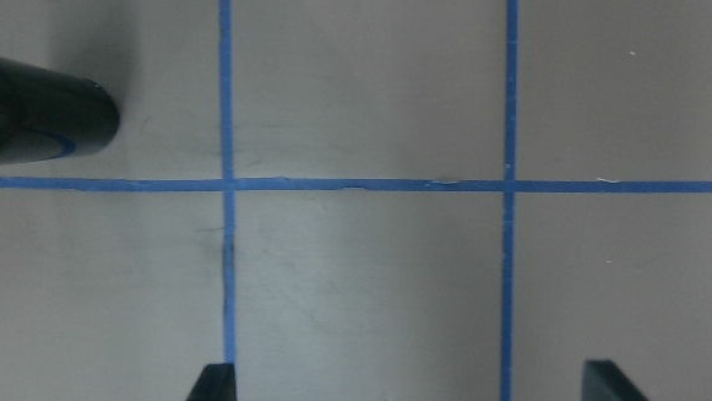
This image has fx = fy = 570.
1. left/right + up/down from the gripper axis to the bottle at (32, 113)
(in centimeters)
left by 22.2 centimeters, up by 7.3 centimeters
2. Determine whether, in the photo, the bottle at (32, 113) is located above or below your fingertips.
above
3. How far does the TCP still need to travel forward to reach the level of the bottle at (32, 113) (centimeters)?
20.8 centimeters
